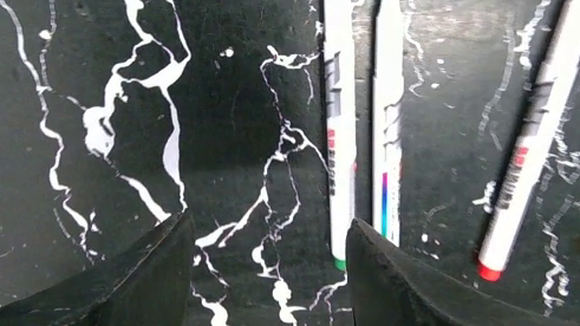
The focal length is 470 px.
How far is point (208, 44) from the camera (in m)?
0.158
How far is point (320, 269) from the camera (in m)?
0.213
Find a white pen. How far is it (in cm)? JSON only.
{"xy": [558, 72], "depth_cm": 16.0}
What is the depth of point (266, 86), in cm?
16.6
